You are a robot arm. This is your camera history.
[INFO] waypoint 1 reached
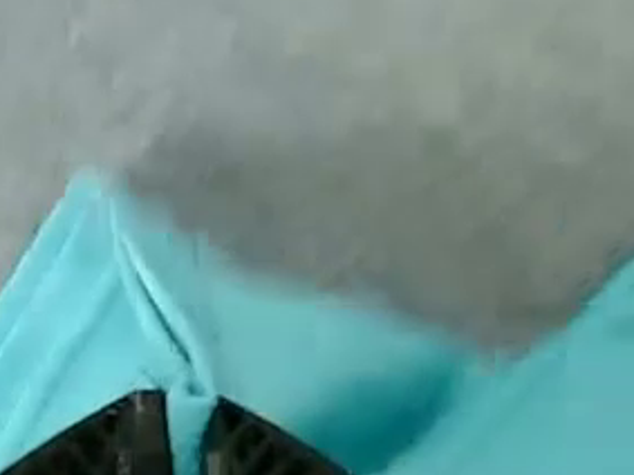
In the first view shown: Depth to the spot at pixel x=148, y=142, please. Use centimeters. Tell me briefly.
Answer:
Close to 25.6 centimetres.
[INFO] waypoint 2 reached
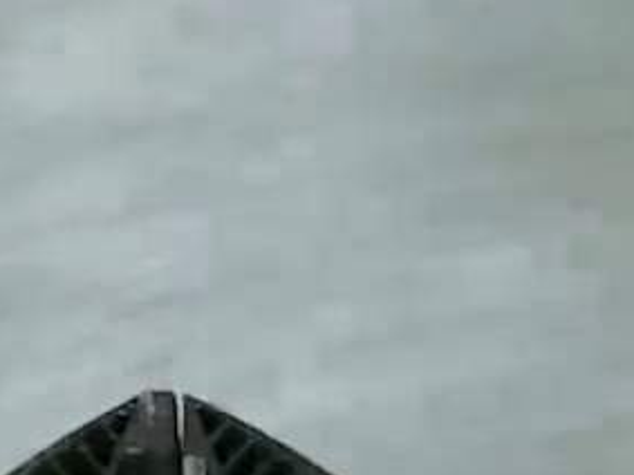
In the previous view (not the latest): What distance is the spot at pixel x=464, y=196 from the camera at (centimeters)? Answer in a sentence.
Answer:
I'd estimate 27.4 centimetres.
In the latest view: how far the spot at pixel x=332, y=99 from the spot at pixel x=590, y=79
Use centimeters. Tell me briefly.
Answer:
About 5.2 centimetres, straight-line.
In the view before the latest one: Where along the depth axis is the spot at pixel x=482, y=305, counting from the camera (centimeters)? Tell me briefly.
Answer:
Approximately 27.8 centimetres.
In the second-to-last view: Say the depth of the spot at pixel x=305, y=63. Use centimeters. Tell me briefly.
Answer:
Approximately 26.2 centimetres.
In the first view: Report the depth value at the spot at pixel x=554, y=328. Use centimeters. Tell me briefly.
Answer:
28.0 centimetres.
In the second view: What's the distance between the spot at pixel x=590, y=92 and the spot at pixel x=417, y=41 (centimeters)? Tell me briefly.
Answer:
About 3.7 centimetres apart.
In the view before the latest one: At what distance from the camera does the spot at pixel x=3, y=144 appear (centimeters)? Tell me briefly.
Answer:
About 24.8 centimetres.
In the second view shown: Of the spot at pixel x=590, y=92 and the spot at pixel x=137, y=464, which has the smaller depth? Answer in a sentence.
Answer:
The spot at pixel x=137, y=464 is closer to the camera.
